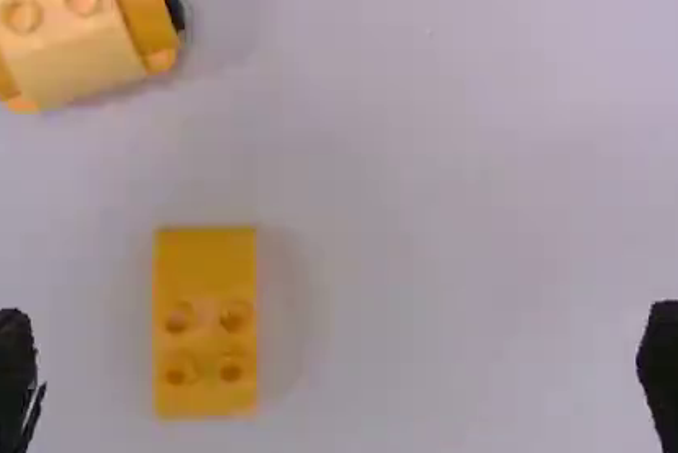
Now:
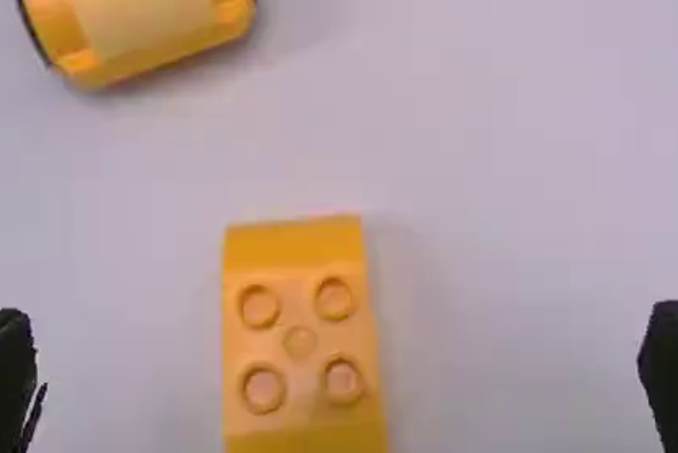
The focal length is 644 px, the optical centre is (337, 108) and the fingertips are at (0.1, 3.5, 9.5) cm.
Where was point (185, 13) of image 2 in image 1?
[115, 70]
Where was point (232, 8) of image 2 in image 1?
[160, 59]
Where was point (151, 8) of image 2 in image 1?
[82, 70]
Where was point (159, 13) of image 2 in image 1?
[90, 72]
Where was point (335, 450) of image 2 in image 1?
[225, 400]
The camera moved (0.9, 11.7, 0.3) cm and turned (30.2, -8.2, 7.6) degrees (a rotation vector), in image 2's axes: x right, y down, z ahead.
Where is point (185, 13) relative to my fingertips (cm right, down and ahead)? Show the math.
In image 1: (115, 70)
Lens distortion: small
Corrected for the turn = (115, 70) rotated by (-30.2, 8.2, -7.6) degrees = (215, 455)
Disparity in y = 455 - 13 = 442 px
Pixels from centre = 455 - 108 = 347 px
Depth = (focal length × move down - pixels from centre × move ahead) / disparity = (644 × 11.7 - 347 × 0.3) / 442 = (7534.8 - 104.1) / 442 = 7430.7 / 442 = 16.8 cm
Right of the camera = (x - centre x) × depth / focal length = (185 - 337) × 16.8 / 644 = -4.0 cm
Down from the camera = (y - centre y) × depth / focal length = (13 - 108) × 16.8 / 644 = -2.5 cm
Offset = (right, down, depth) - fingertips = (-4.0, -2.5, 16.8) - (0.1, 3.5, 9.5) = (-4.1, -6.0, 7.3) cm
Between the fingers? no
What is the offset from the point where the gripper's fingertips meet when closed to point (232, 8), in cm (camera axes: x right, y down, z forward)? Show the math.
In image 1: (160, 59)
Lens distortion: small
Corrected for the turn = (160, 59) rotated by (-30.2, 8.2, -7.6) degrees = (262, 437)
Disparity in y = 437 - 8 = 429 px
Pixels from centre = 437 - 108 = 329 px
Depth = (focal length × move down - pixels from centre × move ahead) / disparity = (644 × 11.7 - 329 × 0.3) / 429 = (7534.8 - 98.7) / 429 = 7436.1 / 429 = 17.3 cm
Right of the camera = (x - centre x) × depth / focal length = (232 - 337) × 17.3 / 644 = -2.8 cm
Down from the camera = (y - centre y) × depth / focal length = (8 - 108) × 17.3 / 644 = -2.7 cm
Offset = (right, down, depth) - fingertips = (-2.8, -2.7, 17.3) - (0.1, 3.5, 9.5) = (-2.9, -6.2, 7.8) cm
Between the fingers? no
